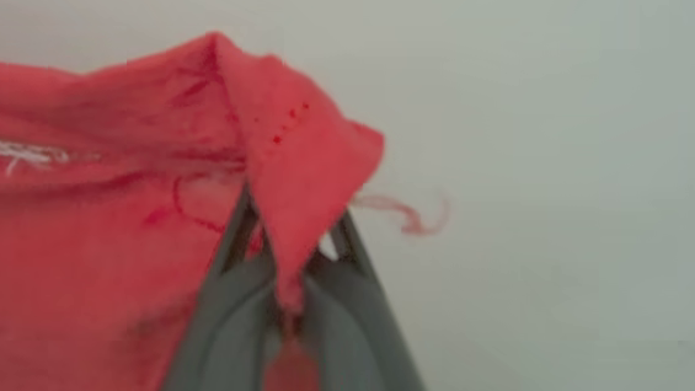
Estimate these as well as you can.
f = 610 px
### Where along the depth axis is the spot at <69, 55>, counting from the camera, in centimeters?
23

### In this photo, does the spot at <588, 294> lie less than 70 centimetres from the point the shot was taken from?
Yes

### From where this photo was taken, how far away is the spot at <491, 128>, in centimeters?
25

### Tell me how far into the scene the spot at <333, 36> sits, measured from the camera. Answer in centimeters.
22

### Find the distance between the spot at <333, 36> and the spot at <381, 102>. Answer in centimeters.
3

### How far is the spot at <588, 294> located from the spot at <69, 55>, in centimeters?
26

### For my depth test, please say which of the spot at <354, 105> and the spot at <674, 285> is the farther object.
spot at <674, 285>

